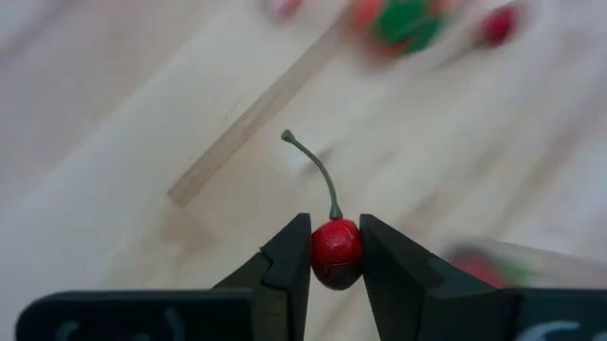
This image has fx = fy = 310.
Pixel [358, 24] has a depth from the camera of 17.4 centimetres.
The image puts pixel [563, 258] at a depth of 22.0 centimetres.
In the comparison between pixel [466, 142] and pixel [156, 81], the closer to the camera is pixel [156, 81].
